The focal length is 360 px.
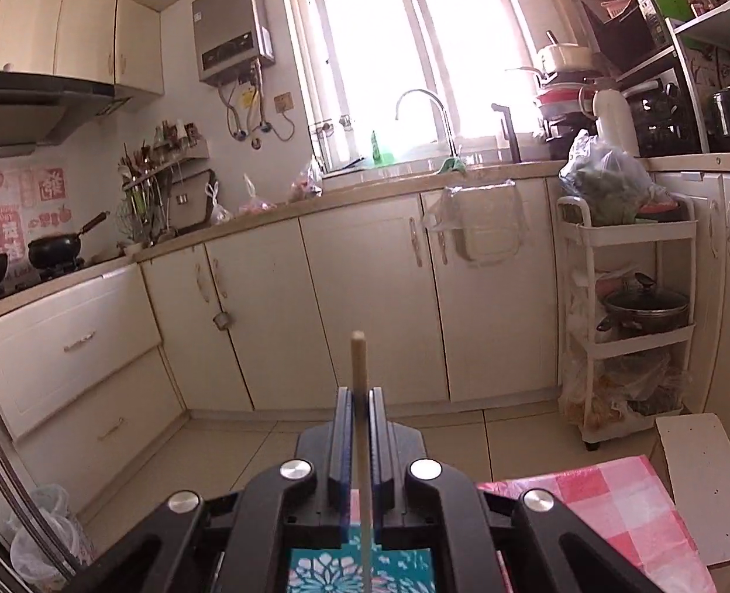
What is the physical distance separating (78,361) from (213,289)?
0.55m

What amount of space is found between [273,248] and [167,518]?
3.590 ft

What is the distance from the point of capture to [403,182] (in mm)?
978

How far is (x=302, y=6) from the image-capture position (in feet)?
4.50

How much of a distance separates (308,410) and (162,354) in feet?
2.16

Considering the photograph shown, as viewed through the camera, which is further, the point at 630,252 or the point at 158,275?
the point at 158,275

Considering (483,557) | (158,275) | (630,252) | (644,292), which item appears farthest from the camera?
(158,275)

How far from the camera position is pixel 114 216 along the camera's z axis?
1.63m

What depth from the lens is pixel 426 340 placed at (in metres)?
1.09

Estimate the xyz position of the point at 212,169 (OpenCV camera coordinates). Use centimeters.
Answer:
(-76.2, -64.2, 161.4)

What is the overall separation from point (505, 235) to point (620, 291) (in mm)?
391

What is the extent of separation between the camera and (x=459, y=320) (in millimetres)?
1045

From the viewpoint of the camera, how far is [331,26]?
1397mm

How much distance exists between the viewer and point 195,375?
132.3 cm

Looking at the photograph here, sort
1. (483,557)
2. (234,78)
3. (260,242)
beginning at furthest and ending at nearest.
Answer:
(234,78) > (260,242) > (483,557)

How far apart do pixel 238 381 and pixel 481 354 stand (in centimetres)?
88.6

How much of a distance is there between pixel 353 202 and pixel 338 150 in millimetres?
680

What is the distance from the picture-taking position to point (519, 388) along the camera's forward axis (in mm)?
1075

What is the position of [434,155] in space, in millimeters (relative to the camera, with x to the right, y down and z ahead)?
(305, -620, 1483)

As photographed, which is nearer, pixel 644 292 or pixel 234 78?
pixel 644 292

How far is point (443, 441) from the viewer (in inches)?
41.15

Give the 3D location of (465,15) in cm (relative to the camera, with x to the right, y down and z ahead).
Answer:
(47.7, -134.2, 127.5)

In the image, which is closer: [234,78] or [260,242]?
[260,242]
